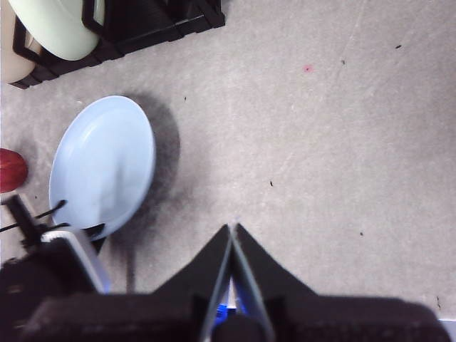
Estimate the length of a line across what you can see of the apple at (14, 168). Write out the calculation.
True size ≈ 5.9 cm
Edge pixels: (14, 152), (14, 189)
Size in pixels = 189 - 152 = 37 px
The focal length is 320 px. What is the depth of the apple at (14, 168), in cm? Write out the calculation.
Distance = focal length × true size / size in pixels = 320 × 5.9 / 37 = 51.0 cm
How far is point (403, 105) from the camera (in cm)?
30.6
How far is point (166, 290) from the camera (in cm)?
7.9
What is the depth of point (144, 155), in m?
0.427
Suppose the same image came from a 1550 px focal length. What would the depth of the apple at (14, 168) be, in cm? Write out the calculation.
Distance = focal length × true size / size in pixels = 1550 × 5.9 / 37 = 247.2 cm
